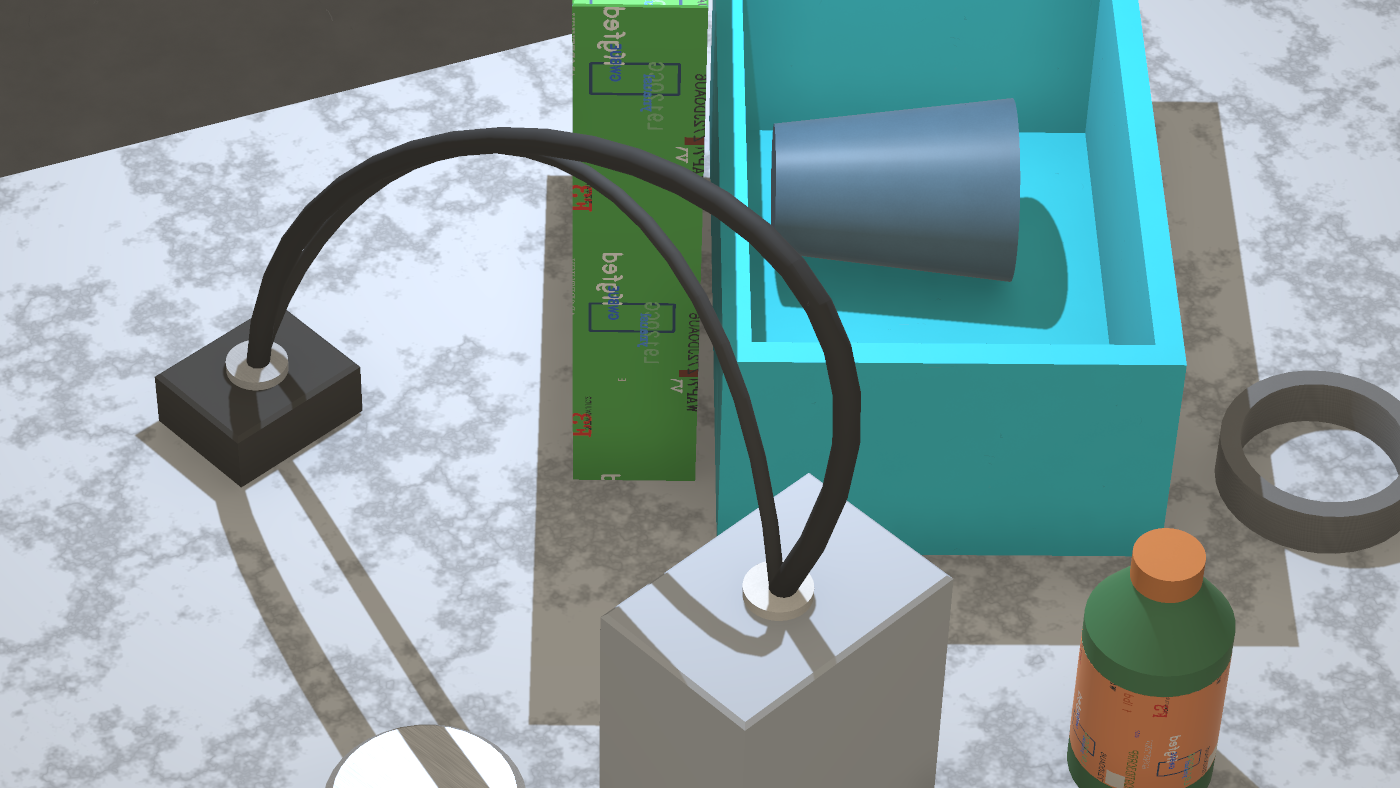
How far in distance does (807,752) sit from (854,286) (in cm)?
38.9

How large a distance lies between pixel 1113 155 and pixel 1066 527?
200mm

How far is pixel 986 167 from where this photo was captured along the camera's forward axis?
77.49 inches

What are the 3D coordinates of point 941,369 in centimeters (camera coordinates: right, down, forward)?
(10.4, -1.1, 182.0)

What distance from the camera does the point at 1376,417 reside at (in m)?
1.949

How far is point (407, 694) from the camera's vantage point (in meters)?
1.836

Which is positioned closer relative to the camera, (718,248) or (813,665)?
(813,665)

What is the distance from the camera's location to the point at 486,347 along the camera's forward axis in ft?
6.537

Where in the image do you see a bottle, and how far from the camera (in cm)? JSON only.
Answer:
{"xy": [1152, 671], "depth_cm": 173.2}

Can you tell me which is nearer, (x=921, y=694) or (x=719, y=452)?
(x=921, y=694)

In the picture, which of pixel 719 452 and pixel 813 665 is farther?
pixel 719 452

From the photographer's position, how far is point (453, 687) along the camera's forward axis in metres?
1.839

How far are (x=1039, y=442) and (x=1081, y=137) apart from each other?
0.296 meters

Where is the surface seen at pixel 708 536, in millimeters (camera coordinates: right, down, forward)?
(4, 64, 1907)

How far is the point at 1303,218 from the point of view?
2069mm

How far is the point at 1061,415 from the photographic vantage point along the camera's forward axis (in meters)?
1.841

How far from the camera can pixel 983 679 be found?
6.066 feet

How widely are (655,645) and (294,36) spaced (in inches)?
62.62
